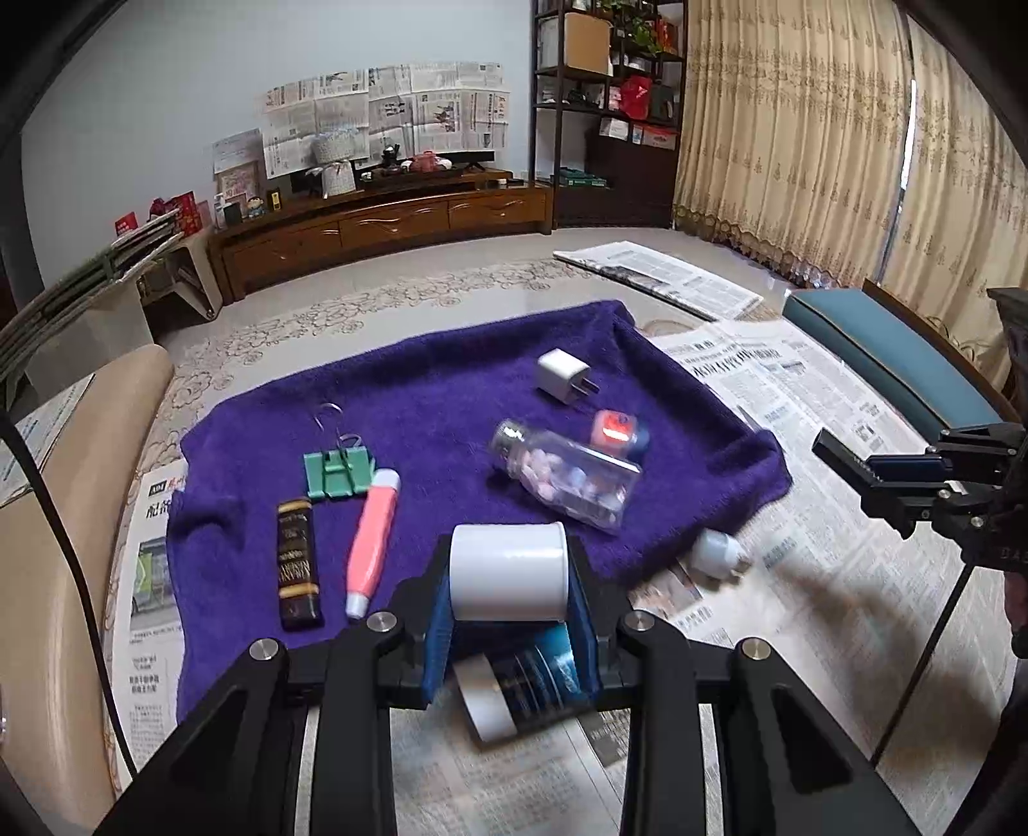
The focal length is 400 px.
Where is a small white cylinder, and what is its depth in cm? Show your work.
Pixel: (508, 573)
Edge pixels: (450, 571), (567, 571)
Size in the image = 567 − 450 = 117 px
Actual size ≈ 3.1 cm
Depth = focal length × actual size ÷ size in the image = 400 × 3.1 ÷ 117 = 10.6 cm
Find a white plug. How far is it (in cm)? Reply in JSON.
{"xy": [562, 373], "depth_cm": 26.6}
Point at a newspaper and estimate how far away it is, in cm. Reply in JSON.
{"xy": [680, 283], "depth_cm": 48.2}
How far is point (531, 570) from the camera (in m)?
0.099
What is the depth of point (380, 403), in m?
0.278
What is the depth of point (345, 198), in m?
1.482
